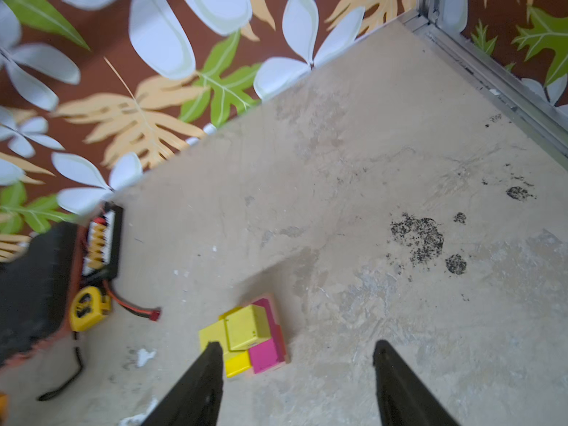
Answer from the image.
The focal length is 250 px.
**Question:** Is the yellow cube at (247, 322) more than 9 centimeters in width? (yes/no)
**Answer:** No.

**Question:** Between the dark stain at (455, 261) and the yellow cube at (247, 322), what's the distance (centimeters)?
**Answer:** 21.4 centimeters.

